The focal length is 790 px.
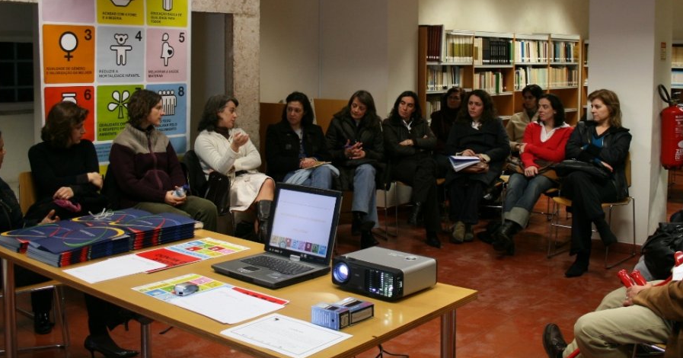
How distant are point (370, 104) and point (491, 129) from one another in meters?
1.12

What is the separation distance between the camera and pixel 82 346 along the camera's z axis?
452cm

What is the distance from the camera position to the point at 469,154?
6.98m

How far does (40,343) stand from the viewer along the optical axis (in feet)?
15.1

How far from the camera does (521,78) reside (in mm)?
10663

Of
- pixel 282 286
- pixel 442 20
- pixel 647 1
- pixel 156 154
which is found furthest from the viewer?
pixel 442 20

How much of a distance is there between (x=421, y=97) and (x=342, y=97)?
0.87 meters

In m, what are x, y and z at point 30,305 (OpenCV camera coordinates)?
(-2.04, 0.83, 5.28)

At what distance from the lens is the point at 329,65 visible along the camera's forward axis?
815 centimetres

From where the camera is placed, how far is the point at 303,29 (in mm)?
7981

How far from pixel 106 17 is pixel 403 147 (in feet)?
9.17

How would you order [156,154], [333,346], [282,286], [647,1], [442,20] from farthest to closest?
[442,20] > [647,1] > [156,154] > [282,286] > [333,346]

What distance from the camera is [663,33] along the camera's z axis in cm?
660

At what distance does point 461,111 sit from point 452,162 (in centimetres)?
52

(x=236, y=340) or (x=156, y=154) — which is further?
(x=156, y=154)

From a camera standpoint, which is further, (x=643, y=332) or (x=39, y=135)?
(x=39, y=135)

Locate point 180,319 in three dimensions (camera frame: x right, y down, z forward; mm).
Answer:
(-522, 457, 2596)

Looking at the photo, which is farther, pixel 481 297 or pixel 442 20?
pixel 442 20

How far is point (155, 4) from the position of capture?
581cm

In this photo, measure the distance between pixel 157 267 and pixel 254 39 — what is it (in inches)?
143

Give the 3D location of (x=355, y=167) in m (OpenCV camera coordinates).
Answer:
(0.13, -0.10, 6.83)

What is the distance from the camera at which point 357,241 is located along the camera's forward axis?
7038mm

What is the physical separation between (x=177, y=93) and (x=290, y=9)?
216 centimetres
